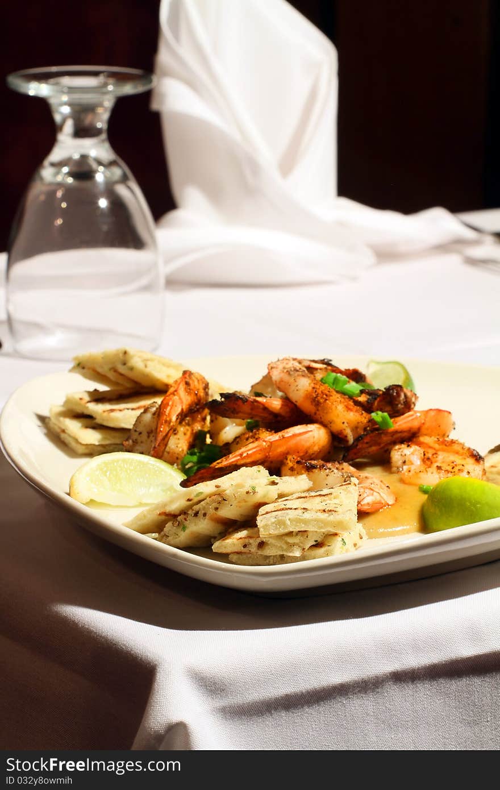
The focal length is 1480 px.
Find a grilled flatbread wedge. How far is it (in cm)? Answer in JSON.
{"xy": [214, 506], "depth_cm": 56.2}
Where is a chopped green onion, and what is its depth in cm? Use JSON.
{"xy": [344, 384], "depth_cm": 69.4}
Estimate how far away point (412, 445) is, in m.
0.662
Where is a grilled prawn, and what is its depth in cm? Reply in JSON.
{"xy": [435, 461], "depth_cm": 64.3}
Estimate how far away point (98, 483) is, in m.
0.627
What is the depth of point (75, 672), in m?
0.560
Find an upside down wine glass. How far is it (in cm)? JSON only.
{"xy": [82, 228], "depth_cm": 97.9}
